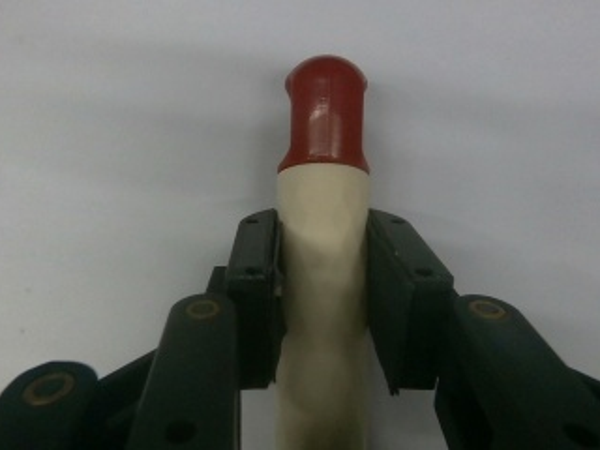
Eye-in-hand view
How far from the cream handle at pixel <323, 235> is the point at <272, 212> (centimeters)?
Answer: 1.5 cm
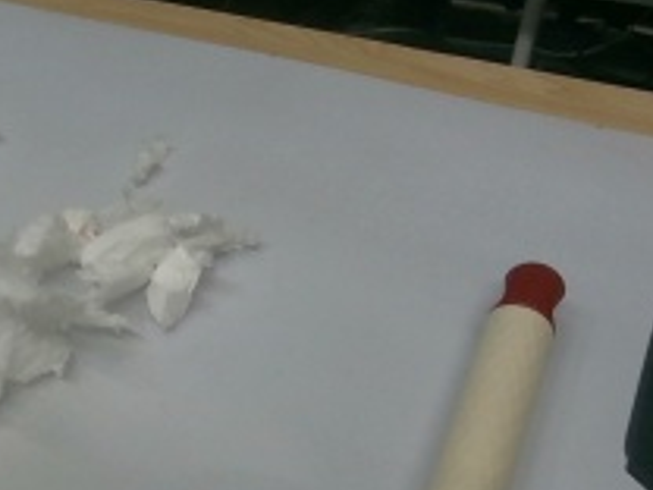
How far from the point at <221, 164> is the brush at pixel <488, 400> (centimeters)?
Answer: 19.1 cm
